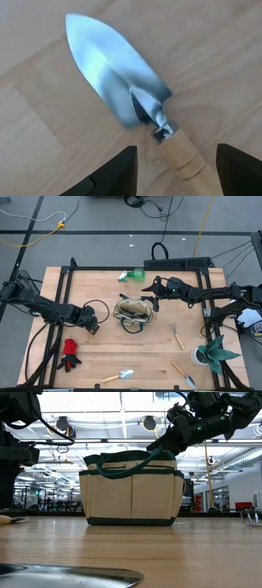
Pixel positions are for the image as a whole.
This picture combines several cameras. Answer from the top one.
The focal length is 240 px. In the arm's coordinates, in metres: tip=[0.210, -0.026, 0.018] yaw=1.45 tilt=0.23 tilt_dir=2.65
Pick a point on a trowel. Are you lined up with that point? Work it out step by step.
Trowel: at (135, 112)
Spot straight below the gripper: (171, 146)
Offset right in the image ≈ -0.017 m
Offset up in the image ≈ 0.017 m
Image right, in the arm's axes = (cos(yaw), sin(yaw)) = (cos(1.45), sin(1.45)) = (0.121, 0.993)
Image up, in the arm's axes = (-sin(yaw), cos(yaw)) = (-0.993, 0.121)
Move = offset right × image right + offset up × image up = -0.017 × (0.121, 0.993) + 0.017 × (-0.993, 0.121) = (-0.019, -0.015) m
Target = tip + move = (0.210, -0.026) + (-0.019, -0.015) = (0.191, -0.041) m
Distance to move = √((-0.019)² + (-0.015)²) = 0.024 m
Lined up (within 0.02 m)? 0.024 ≥ 0.02, so no
